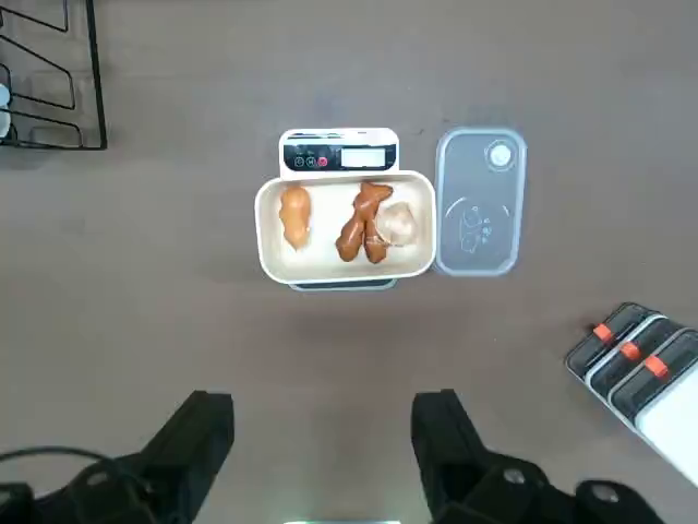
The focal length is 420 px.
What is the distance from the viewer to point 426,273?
576 mm

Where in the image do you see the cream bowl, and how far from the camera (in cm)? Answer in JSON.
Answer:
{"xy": [266, 235], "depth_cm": 48.6}

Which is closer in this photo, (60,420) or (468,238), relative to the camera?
(468,238)

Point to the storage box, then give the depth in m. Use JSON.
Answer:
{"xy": [645, 370], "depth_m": 0.489}

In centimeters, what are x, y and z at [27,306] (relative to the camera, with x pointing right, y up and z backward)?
(-44.8, -5.5, -57.7)

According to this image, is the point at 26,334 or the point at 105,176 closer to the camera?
the point at 105,176

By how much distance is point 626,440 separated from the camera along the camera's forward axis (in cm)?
63.6

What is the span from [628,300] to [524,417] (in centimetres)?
22.4

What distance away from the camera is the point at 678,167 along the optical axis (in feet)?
1.803

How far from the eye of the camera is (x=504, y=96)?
20.79 inches

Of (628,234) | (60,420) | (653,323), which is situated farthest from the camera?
(60,420)

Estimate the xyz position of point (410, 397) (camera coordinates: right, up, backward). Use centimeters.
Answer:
(8.5, -19.2, -61.6)

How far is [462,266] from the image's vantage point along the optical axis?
57.4 cm

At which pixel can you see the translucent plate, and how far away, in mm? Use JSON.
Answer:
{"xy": [480, 202], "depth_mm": 555}

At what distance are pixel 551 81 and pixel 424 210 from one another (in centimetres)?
23.8

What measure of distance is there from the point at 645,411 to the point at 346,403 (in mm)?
368

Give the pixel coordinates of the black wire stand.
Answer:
(55, 78)

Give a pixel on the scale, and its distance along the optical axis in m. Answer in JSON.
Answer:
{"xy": [339, 152], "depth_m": 0.524}

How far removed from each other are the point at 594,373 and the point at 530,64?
1.323 feet

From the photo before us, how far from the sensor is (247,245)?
563mm

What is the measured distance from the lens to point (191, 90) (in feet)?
1.708

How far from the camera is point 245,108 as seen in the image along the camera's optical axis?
52.6 cm
